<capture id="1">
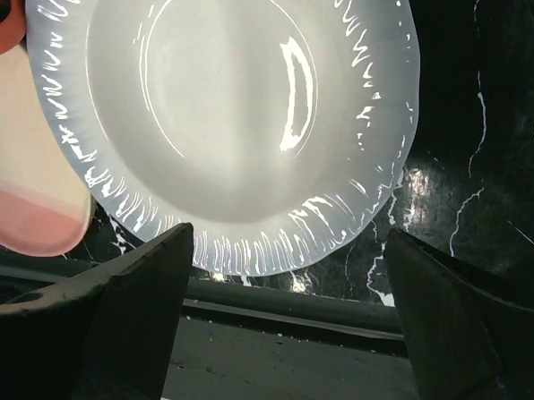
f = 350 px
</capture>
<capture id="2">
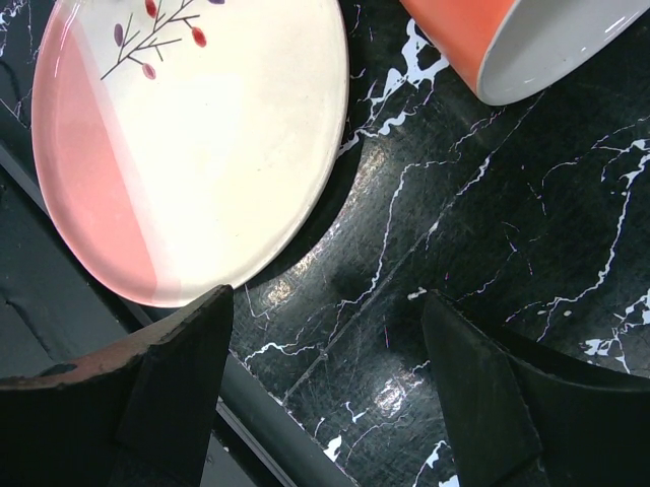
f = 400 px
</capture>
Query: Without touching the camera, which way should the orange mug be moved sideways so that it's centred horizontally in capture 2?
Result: left
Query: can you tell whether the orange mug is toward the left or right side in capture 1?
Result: left
